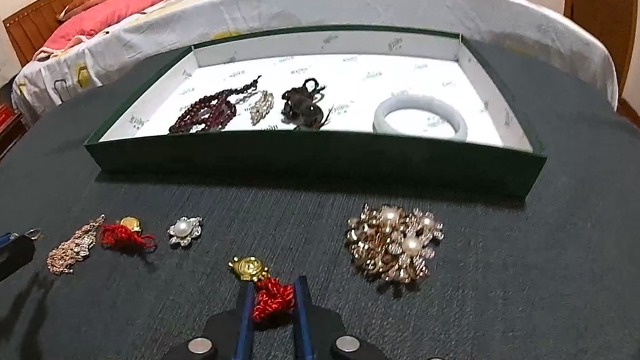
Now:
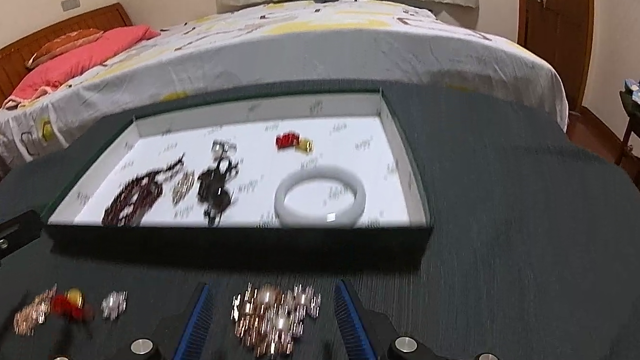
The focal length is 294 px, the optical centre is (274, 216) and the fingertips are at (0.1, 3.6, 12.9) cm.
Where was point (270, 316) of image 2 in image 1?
[397, 237]
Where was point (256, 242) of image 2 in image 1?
[368, 156]
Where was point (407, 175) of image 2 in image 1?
[502, 113]
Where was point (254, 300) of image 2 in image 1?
[374, 220]
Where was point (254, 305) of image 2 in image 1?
[375, 225]
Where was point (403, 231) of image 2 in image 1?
[522, 158]
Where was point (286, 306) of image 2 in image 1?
[412, 227]
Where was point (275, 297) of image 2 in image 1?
[398, 218]
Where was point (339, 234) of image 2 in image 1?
[464, 152]
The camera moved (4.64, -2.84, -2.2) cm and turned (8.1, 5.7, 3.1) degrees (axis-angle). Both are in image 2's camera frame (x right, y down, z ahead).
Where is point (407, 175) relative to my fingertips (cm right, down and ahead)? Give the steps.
In image 1: (502, 113)
Lens distortion: too large to triangulate
Depth by eye ≈ 20.5 cm
Right of the camera ≈ 10.1 cm
Down from the camera ≈ -3.1 cm
From the fingertips = (right, down, depth) - fingertips = (10.1, -3.1, 20.5) - (0.1, 3.6, 12.9) = (10.0, -6.7, 7.6) cm
Is that point where the fingertips would close? no
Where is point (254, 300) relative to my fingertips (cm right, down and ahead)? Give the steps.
In image 1: (374, 220)
Lens distortion: small
Without the rotation = (374, 220) rotated by (-8.1, -5.7, -3.1) degrees = (344, 257)
Disparity in x = 344 - 254 = 90 px
Pixels from centre = 344 - 274 = 70 px
Depth = (focal length · move right - pixels from centre · move ahead) / disparity = (294 · 4.64 - 70 · (-2.2)) / 90 = (1364.16 - (-154)) / 90 = 1518.16 / 90 = 16.9 cm
Right of the camera ≈ -1.2 cm
Down from the camera ≈ 5.0 cm
From the fingertips = (right, down, depth) - fingertips = (-1.2, 5.0, 16.9) - (0.1, 3.6, 12.9) = (-1.3, 1.4, 4.0) cm
Is that point where the fingertips would close? no
